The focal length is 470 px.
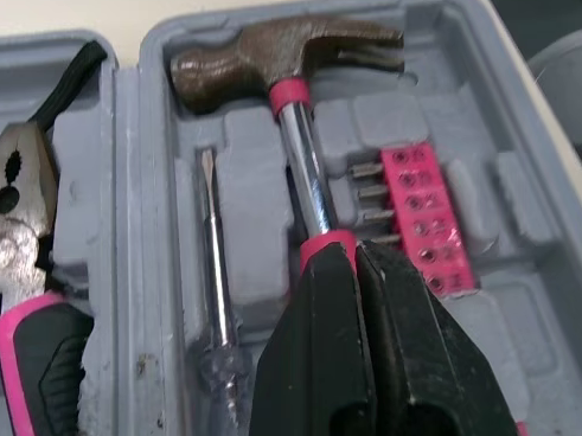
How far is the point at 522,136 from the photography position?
5.37 inches

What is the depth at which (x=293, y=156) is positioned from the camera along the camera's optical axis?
0.457ft

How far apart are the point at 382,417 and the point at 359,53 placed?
119 mm

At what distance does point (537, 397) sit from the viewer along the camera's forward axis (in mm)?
118

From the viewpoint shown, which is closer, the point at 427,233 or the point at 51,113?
the point at 427,233

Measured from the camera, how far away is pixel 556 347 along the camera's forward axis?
12.2cm

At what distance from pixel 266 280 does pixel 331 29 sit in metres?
0.083

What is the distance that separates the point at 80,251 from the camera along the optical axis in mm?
128

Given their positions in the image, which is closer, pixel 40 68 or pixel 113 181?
pixel 113 181

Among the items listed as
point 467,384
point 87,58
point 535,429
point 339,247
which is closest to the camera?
point 467,384

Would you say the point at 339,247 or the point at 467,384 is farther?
the point at 339,247

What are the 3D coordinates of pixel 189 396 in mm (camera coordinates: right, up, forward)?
(-24, -42, 110)

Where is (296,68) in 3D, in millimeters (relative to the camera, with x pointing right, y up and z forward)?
(2, 48, 147)

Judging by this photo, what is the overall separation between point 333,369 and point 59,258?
95 mm

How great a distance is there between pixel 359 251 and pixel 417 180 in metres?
0.050

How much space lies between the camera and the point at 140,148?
13.8 cm

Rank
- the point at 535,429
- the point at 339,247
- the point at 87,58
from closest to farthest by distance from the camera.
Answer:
the point at 339,247
the point at 535,429
the point at 87,58

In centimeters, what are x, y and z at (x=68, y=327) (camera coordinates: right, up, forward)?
(-5.6, -2.7, 12.0)

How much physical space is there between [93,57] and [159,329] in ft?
0.298

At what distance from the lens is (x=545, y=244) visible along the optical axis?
12.6cm

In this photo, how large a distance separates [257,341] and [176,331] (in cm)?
2.2

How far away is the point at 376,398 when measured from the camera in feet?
0.203

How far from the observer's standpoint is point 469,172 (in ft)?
0.451
